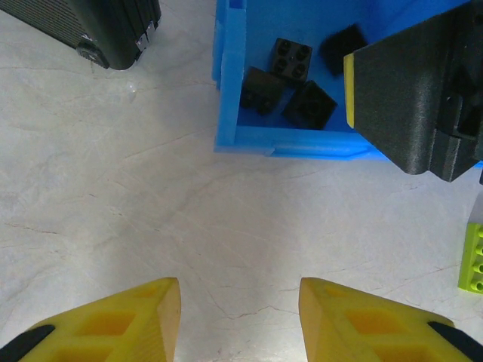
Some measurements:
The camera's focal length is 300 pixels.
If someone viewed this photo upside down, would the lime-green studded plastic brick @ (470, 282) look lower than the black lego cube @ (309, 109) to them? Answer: no
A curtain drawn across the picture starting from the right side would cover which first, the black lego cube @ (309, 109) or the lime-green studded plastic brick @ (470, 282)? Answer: the lime-green studded plastic brick
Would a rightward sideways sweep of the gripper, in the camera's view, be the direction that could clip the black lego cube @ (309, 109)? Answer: yes
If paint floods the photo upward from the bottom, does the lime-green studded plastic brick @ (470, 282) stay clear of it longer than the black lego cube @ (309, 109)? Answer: no
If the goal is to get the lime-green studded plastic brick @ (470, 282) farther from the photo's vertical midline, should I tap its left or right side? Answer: left
